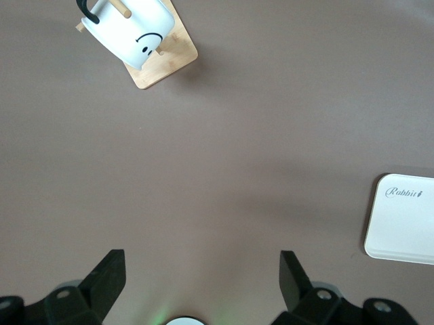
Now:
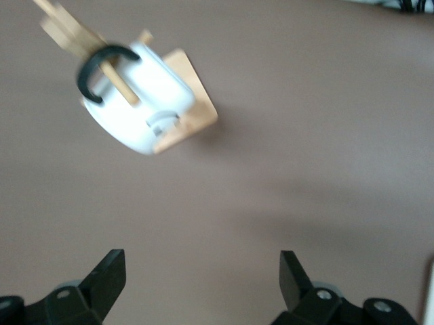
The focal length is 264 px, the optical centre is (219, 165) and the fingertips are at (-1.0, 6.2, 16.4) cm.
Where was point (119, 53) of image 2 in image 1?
out of view
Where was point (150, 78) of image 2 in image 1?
[138, 2]
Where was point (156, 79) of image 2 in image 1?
[142, 0]
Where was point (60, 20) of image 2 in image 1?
out of view
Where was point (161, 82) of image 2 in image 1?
[146, 3]
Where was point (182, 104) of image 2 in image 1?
[163, 24]
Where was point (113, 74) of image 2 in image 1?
out of view
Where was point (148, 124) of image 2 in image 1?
[137, 41]
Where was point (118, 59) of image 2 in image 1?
out of view
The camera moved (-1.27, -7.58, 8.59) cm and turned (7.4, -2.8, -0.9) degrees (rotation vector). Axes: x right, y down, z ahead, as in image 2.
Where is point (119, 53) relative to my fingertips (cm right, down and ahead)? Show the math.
Same point in image 1: out of view, so can't triangulate
Depth by eye: about 24.2 cm
Right of the camera: about -9.3 cm
Down from the camera: about -10.4 cm
From the fingertips = (right, down, depth) - fingertips = (-9.3, -10.4, 24.2) - (-1.0, 6.2, 16.4) = (-8.3, -16.6, 7.8) cm
Between the fingers? no
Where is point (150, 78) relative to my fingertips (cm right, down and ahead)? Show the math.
Same point in image 1: (138, 2)
Lens distortion: small, but the point shifts too little to triangulate reliably
Depth by eye: about 26.0 cm
Right of the camera = (x - centre x) * depth / focal length = (150 - 219) * 26.0 / 264 = -6.8 cm
Down from the camera = (y - centre y) * depth / focal length = (78 - 165) * 26.0 / 264 = -8.6 cm
From the fingertips = (right, down, depth) - fingertips = (-6.8, -8.6, 26.0) - (-1.0, 6.2, 16.4) = (-5.8, -14.8, 9.6) cm
Between the fingers? no
